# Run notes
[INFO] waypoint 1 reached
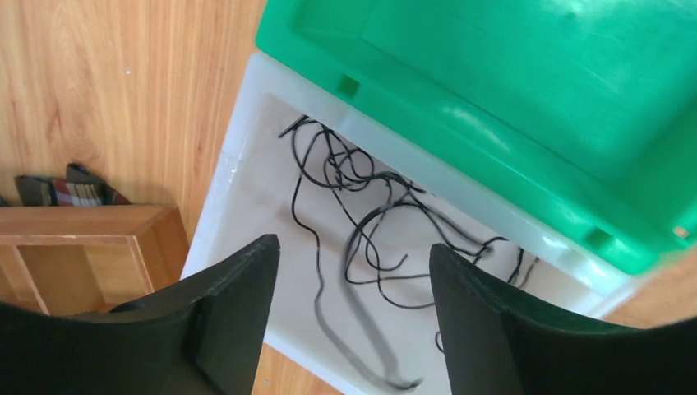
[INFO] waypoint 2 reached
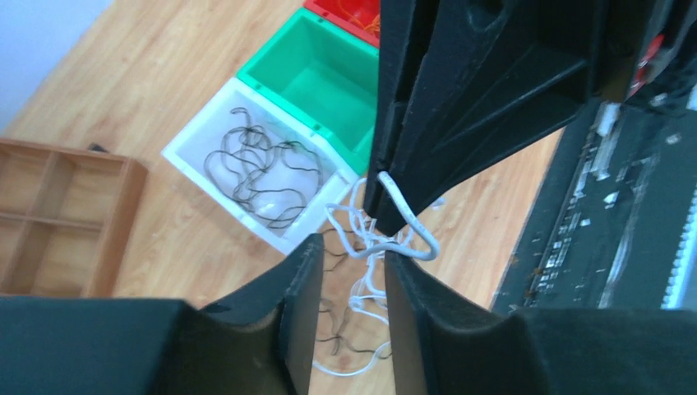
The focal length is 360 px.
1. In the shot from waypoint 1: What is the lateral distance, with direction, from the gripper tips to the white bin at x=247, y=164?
Left 0.042 m
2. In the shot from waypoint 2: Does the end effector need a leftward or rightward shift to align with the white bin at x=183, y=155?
Left
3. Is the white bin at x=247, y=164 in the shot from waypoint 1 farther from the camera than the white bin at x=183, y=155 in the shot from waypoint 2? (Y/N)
N
